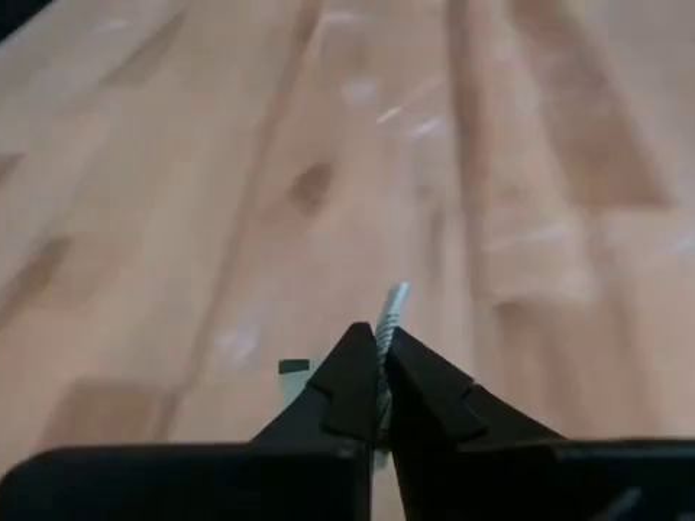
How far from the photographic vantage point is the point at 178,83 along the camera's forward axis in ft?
0.99

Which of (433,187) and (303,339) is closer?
(303,339)

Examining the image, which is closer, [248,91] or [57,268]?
[57,268]

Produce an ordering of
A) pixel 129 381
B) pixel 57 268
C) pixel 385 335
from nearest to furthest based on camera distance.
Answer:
pixel 385 335
pixel 129 381
pixel 57 268

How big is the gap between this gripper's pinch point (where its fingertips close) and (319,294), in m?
0.07

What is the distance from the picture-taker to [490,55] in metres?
0.30

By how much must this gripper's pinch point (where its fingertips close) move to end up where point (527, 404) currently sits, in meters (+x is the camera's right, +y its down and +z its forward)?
(0.048, 0.026, 0.038)

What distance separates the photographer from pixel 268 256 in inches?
7.70

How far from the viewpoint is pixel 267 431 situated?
0.197 ft

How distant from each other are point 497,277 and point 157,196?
0.16 metres

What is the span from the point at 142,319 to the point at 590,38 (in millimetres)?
317

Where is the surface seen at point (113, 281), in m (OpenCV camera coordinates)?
(-0.097, 0.009, 0.192)

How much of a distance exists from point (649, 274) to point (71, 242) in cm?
24.1

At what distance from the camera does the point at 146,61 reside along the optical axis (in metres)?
0.33

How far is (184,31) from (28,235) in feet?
0.72

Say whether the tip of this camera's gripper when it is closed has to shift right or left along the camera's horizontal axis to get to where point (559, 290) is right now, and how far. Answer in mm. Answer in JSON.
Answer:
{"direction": "right", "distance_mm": 70}

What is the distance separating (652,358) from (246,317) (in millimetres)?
140

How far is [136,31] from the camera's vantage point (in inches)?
14.33

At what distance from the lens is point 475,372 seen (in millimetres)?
156

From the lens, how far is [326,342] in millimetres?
167

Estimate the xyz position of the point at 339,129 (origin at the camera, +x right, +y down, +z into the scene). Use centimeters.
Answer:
(-0.4, -7.1, 25.4)

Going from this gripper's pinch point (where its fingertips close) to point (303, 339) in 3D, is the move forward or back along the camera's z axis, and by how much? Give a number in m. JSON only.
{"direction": "forward", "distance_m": 0.059}

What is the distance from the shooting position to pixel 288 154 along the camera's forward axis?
242 millimetres

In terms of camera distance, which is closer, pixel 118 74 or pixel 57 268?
pixel 57 268

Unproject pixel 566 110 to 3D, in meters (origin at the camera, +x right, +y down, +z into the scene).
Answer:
(0.117, -0.080, 0.252)

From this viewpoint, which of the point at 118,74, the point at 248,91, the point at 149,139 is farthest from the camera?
the point at 118,74

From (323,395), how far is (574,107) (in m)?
0.24
